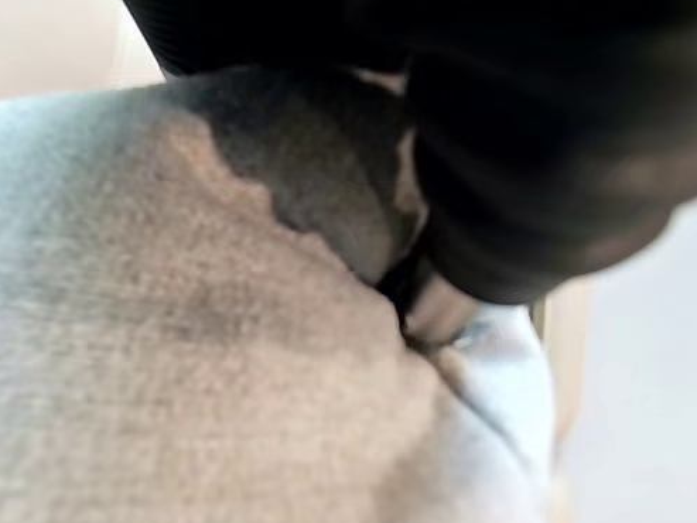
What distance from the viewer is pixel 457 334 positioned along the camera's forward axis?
91 millimetres

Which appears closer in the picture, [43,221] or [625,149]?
[625,149]

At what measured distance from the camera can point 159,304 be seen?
0.236 ft

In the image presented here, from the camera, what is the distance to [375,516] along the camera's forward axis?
71 millimetres

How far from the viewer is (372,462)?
0.076 metres

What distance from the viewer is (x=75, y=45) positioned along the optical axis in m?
0.310

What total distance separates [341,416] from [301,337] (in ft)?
0.051

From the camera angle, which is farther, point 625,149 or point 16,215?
point 16,215

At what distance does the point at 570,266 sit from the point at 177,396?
0.203 feet

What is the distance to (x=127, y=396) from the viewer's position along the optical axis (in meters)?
0.064

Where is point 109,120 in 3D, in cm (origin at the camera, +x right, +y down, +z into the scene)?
(-4.2, -2.5, 8.0)

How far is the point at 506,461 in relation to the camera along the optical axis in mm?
84

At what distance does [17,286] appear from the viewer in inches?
2.66

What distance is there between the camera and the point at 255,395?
72 millimetres

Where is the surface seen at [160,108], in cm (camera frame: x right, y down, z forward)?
(-3.3, -2.7, 8.1)

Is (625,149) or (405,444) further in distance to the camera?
(405,444)

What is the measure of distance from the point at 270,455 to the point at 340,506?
0.046 feet

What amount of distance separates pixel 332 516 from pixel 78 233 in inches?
2.36

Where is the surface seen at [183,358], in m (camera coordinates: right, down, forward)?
(-0.026, 0.015, 0.070)

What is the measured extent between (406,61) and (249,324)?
51 mm
